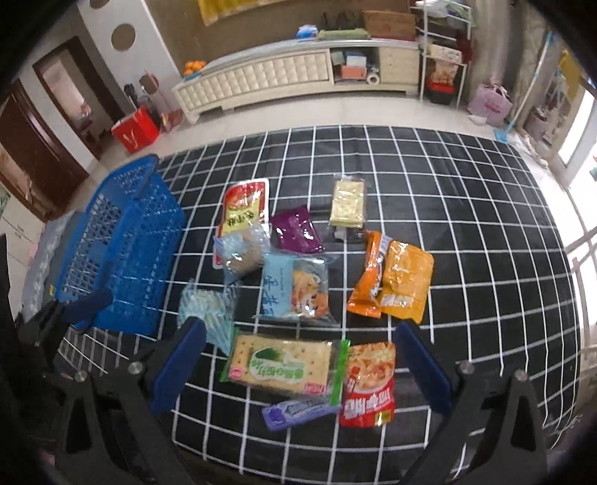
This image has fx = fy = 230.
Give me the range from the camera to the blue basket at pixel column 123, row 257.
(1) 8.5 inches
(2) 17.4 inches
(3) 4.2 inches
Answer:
1
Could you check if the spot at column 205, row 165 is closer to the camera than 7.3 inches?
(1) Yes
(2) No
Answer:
2
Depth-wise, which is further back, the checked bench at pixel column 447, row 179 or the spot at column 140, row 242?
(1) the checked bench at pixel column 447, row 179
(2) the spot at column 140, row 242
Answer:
1
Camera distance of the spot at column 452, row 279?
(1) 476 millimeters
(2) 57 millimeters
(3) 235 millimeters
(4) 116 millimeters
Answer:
3
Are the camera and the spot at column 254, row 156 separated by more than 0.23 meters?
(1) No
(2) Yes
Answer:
2
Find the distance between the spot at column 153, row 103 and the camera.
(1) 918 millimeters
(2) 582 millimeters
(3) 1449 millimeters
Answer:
3
